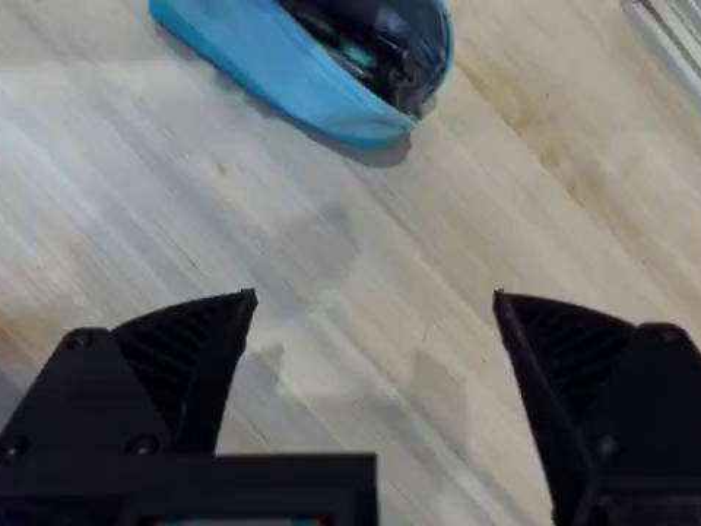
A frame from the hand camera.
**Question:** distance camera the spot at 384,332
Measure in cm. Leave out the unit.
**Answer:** 41.2

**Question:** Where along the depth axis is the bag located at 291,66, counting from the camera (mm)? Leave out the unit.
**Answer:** 362

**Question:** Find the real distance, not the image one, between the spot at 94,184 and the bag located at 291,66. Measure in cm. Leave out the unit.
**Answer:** 16.6

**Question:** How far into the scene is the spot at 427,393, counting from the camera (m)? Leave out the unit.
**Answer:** 0.410

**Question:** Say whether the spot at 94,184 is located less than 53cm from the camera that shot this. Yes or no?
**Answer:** yes

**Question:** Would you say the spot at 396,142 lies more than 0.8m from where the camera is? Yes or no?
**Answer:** no

